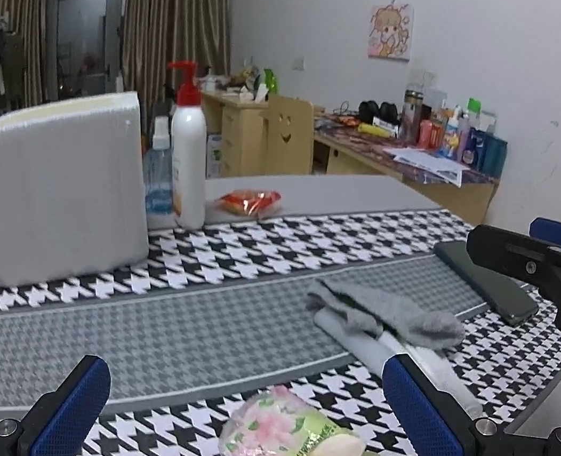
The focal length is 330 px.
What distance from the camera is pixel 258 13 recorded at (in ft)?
8.64

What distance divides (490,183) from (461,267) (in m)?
0.77

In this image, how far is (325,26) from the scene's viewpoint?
1.83 metres

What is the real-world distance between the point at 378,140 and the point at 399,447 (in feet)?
3.61

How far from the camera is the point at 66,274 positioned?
0.27 metres

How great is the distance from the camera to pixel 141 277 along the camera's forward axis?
0.30 m

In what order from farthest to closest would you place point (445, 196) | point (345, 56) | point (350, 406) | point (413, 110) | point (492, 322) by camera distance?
point (345, 56), point (413, 110), point (445, 196), point (492, 322), point (350, 406)

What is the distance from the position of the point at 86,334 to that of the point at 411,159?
944 millimetres

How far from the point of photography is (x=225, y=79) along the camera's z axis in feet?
9.34

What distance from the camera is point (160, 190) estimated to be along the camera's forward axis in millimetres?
415

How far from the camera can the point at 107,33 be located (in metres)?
2.88

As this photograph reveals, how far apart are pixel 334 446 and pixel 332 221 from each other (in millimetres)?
346

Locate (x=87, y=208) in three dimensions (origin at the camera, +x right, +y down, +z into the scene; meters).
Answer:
(-0.169, -0.021, 0.256)

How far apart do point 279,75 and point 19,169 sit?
2597 mm

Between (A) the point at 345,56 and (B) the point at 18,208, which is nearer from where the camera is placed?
(B) the point at 18,208

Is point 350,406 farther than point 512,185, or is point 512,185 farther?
point 512,185

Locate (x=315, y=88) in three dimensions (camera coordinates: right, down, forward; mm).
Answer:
(252, -939, 2063)

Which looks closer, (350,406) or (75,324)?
(350,406)

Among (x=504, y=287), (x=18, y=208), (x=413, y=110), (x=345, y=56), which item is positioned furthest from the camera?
(x=345, y=56)

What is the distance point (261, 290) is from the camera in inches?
11.96

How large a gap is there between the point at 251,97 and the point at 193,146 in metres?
1.78

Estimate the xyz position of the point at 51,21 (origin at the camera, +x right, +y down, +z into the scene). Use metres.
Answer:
(-2.417, -2.415, 2.446)

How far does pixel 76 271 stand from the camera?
278 millimetres
